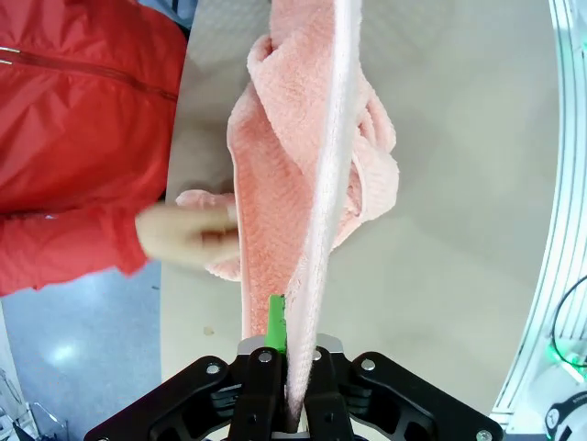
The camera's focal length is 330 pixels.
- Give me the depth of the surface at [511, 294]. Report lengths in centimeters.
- 40 centimeters.
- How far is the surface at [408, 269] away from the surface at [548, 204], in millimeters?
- 230 millimeters.
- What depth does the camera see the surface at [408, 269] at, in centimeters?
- 44 centimeters.
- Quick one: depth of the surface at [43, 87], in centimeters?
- 27 centimeters.
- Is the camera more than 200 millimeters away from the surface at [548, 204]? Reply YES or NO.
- YES.
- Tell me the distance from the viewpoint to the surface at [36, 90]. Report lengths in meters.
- 0.26 meters.
